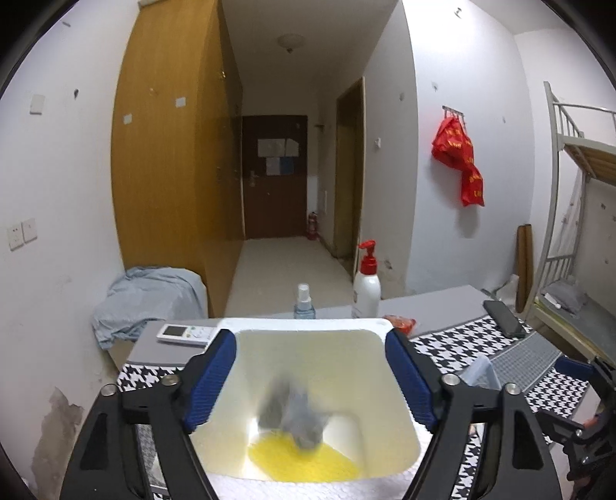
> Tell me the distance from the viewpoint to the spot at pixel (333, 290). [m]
The depth of the spot at pixel (333, 290) is 2.249 m.
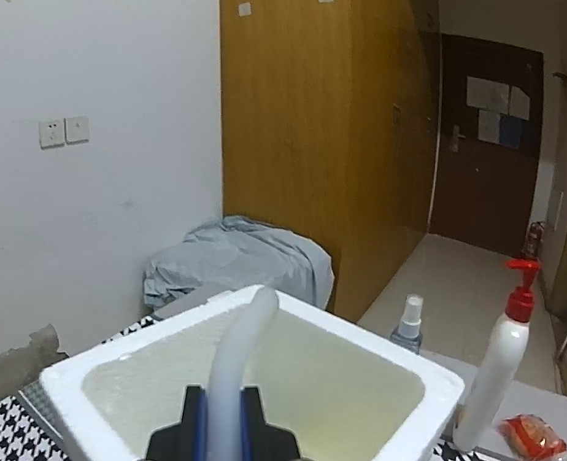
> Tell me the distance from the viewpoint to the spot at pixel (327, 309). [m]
The depth of the spot at pixel (327, 309) is 1.595 m.
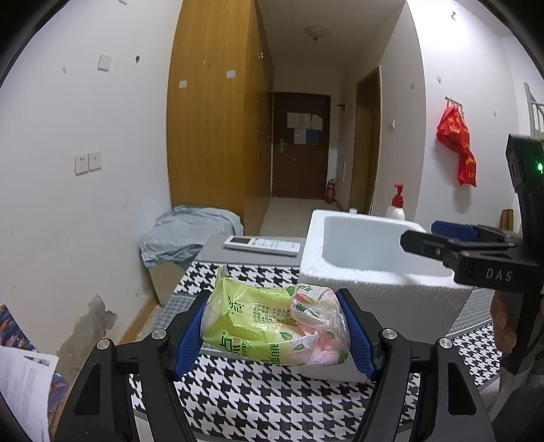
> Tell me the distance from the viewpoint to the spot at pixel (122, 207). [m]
The depth of the spot at pixel (122, 207) is 0.928 m.
